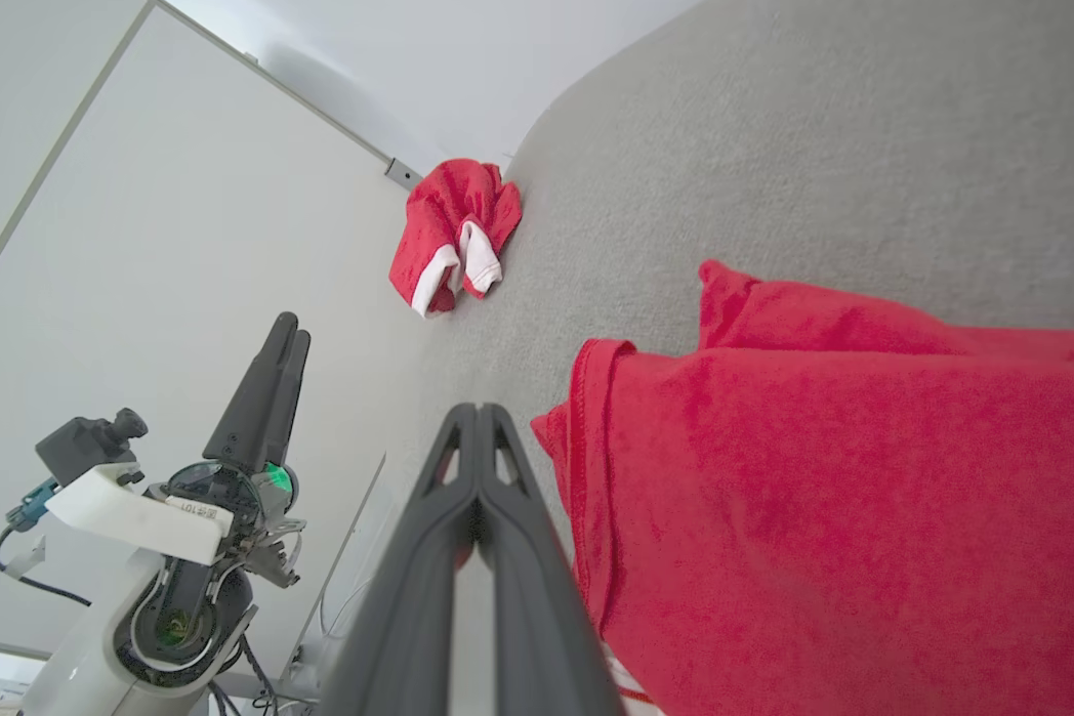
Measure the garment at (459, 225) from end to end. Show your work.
Real span ≈ 14.1 cm
Edges: (438, 311), (475, 161)
Span in pixels = √((475 - 438)² + (311 - 161)²) = 154 px
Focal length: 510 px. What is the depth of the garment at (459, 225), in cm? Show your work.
Distance from the camera = focal length × real span / span in pixels = 510 × 14.1 / 154 = 46.7 cm
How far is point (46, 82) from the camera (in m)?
0.740
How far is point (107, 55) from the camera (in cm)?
76.8
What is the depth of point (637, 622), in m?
0.192
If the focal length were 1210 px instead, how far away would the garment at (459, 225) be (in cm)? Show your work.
Distance from the camera = focal length × real span / span in pixels = 1210 × 14.1 / 154 = 110.8 cm
